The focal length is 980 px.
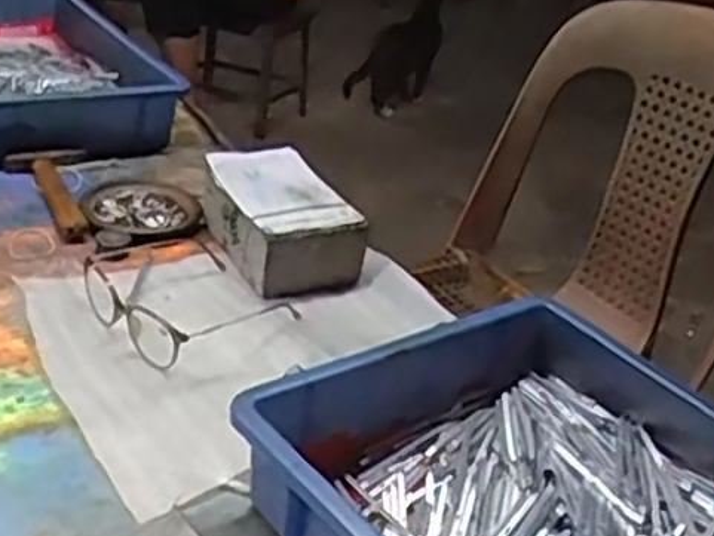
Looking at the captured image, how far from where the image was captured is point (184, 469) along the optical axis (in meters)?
0.626

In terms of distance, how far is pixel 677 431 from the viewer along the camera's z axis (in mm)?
664

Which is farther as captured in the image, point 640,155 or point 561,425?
point 640,155

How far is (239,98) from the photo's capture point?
7.584 feet

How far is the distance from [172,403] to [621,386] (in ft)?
1.025

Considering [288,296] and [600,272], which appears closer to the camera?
[288,296]

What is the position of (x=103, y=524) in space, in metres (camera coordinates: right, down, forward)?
(-0.151, 0.153, 0.580)

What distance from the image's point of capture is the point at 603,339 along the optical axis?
70.3cm

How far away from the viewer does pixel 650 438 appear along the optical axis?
0.673 meters

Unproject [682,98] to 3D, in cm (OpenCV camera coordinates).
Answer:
(33.4, -17.5, 102.1)

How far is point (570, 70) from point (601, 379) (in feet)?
1.761

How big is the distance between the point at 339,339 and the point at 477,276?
39.8 cm

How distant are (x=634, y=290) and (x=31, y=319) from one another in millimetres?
693

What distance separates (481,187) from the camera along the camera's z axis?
44.43 inches

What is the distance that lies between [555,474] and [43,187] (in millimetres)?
536

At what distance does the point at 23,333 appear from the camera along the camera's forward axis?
0.718 meters

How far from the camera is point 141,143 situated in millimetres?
1003

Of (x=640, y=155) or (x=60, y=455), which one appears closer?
(x=60, y=455)

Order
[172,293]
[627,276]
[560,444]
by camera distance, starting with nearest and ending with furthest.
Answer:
[560,444]
[172,293]
[627,276]

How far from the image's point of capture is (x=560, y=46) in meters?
1.117

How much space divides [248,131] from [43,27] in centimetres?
108.7

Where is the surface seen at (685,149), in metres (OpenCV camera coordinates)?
(0.340, -0.124, 1.031)

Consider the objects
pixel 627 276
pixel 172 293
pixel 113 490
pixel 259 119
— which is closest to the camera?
pixel 113 490
